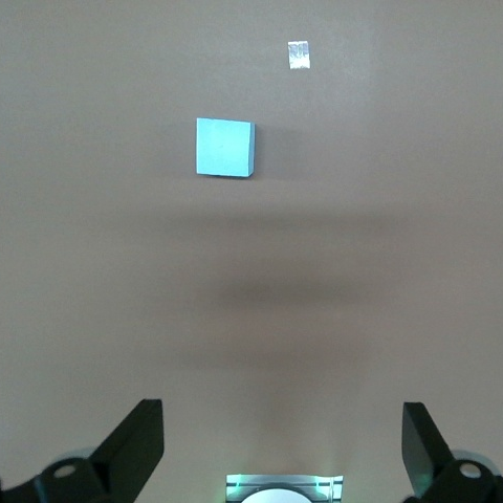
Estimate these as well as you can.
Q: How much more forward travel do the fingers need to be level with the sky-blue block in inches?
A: Approx. 12.3 inches.
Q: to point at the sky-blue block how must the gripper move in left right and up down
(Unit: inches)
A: 3.4 inches to the left, 6.4 inches up.
